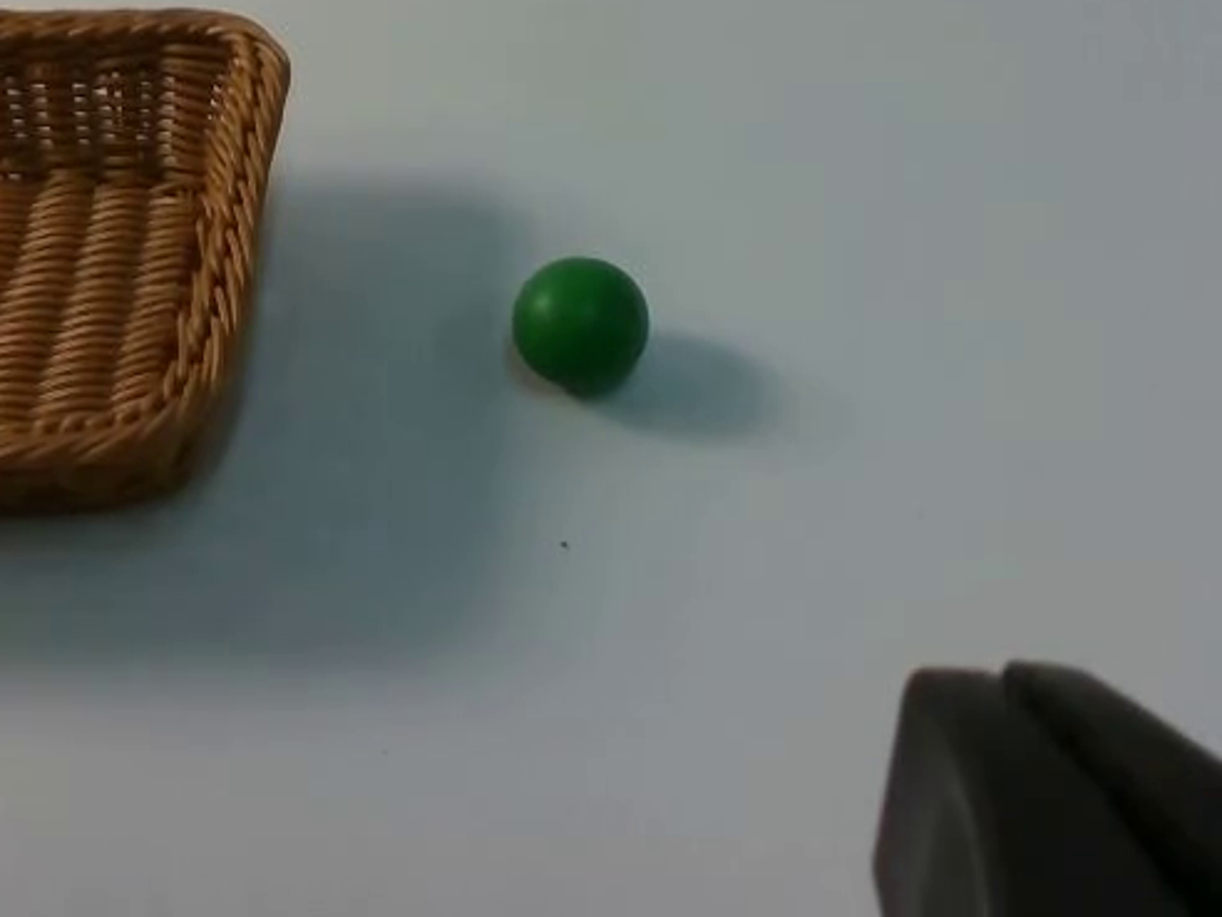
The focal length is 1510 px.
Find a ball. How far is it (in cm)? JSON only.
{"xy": [582, 324], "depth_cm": 47.7}
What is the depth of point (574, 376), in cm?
48.6
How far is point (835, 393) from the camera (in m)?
0.498
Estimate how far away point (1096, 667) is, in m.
0.428
